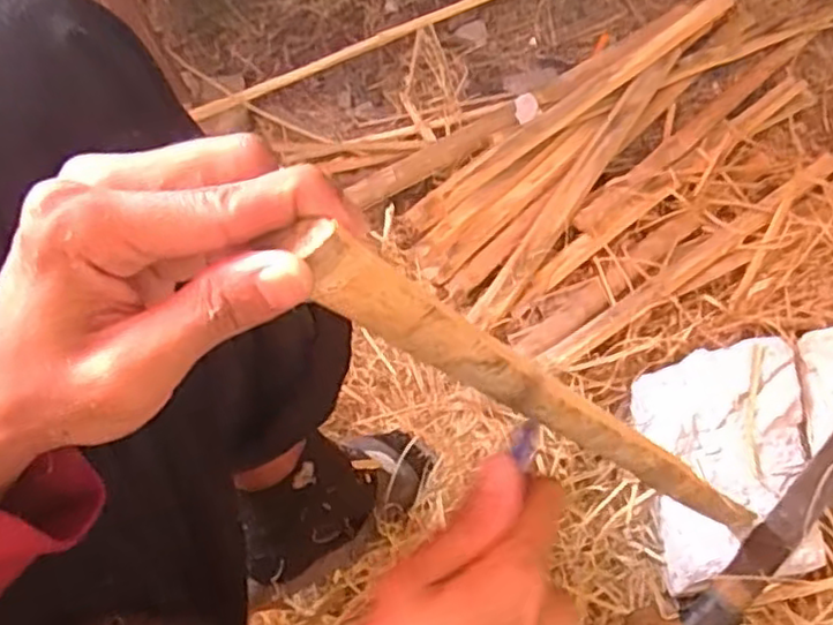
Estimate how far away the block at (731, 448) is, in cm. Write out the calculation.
Opposite edges: (734, 343), (781, 577)
Physical size ~ 21.0 cm
Apparent size = sqrt((781 - 734)**2 + (577 - 343)**2) = 239 px
Focal length ~ 760 px
Depth = focal length * physical size / apparent size = 760 * 21.0 / 239 = 66.8 cm
